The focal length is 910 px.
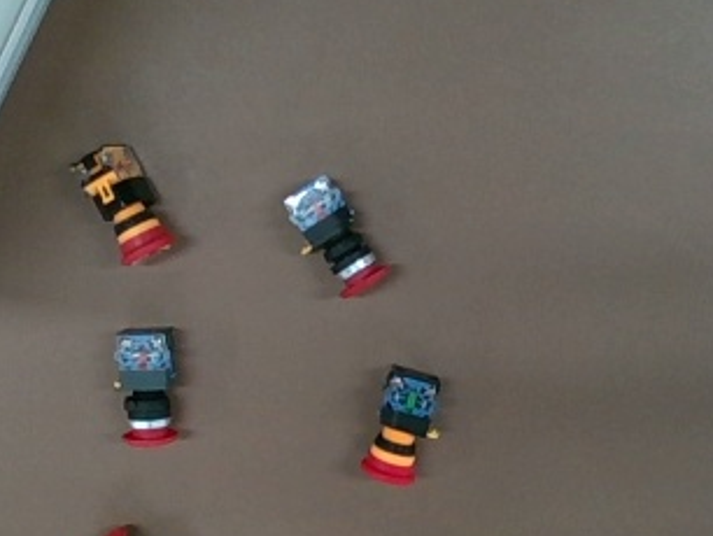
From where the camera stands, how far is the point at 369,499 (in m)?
0.636

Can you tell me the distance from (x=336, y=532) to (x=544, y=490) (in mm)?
150

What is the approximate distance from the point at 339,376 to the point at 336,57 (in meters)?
0.215

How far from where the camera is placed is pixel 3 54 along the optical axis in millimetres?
577

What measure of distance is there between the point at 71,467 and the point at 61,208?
0.604ft

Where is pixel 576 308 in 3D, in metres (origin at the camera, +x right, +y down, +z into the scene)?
(0.150, 0.028, 0.621)

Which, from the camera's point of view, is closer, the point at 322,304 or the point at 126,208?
the point at 126,208

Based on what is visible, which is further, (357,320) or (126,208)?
(357,320)

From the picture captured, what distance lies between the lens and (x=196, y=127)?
0.604 metres

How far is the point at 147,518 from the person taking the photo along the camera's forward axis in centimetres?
63.7

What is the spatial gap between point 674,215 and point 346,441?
27.1cm

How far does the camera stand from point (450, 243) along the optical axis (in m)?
0.615

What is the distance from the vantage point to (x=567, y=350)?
0.624m

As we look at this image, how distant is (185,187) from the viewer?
60.8 centimetres

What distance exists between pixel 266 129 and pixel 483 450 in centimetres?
26.7

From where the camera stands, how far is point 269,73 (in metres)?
0.600

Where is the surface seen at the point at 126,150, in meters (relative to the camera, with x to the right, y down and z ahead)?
(-0.153, -0.078, 0.601)

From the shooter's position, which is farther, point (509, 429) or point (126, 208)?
point (509, 429)

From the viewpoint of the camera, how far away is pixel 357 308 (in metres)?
0.619

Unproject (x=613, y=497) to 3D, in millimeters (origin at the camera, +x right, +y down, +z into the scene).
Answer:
(182, 163, 638)

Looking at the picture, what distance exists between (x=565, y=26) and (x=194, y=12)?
0.792ft
